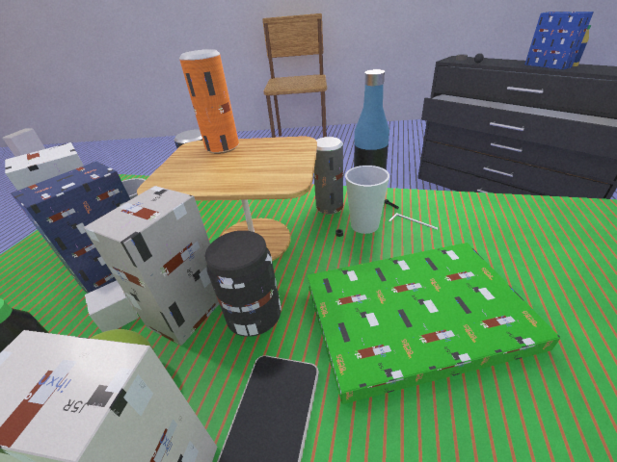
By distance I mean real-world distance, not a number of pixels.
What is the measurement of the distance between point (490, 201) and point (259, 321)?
483mm

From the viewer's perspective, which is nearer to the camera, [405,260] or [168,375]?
[168,375]

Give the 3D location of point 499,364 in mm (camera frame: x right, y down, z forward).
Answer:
(210, 146, 345)

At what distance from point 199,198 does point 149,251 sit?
95 millimetres

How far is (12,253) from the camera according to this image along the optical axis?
1.871 ft

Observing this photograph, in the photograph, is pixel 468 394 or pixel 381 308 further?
pixel 381 308

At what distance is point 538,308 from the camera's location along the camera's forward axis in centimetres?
39.8

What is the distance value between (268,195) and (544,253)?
422 millimetres

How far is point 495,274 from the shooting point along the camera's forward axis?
41.5 centimetres

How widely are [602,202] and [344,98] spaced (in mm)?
2412

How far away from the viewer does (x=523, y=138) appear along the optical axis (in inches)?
53.61

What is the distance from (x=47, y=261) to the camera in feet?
1.788

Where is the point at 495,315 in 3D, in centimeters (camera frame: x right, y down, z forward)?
(21.7, 9.8, 36.6)

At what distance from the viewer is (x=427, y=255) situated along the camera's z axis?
45.3cm

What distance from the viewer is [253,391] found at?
33.2 cm

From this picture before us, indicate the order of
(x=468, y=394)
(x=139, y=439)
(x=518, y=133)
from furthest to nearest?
1. (x=518, y=133)
2. (x=468, y=394)
3. (x=139, y=439)

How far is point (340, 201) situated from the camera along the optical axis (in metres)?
0.584
